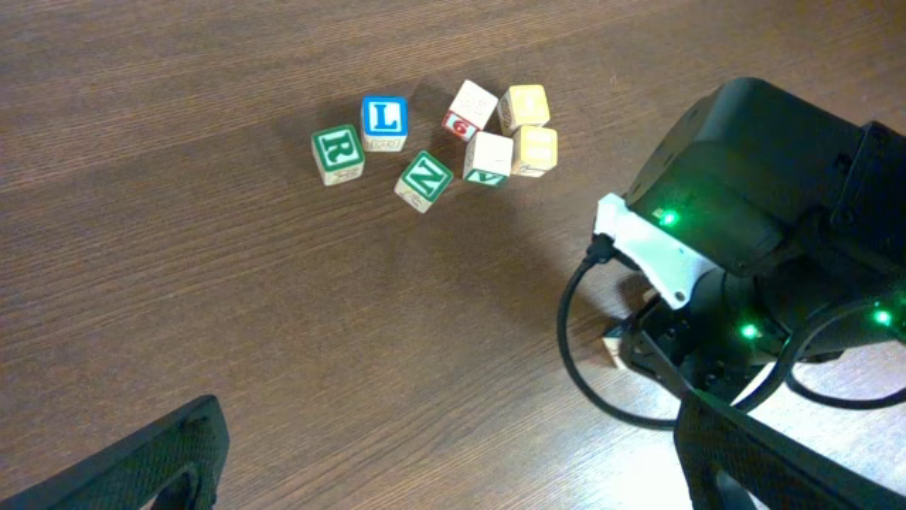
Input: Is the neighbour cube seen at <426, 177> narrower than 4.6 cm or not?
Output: yes
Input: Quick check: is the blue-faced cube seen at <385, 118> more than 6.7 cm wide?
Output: no
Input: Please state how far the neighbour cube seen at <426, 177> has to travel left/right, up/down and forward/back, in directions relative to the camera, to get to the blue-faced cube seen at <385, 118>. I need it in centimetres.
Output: 3.0 left, 4.3 up, 0.1 back
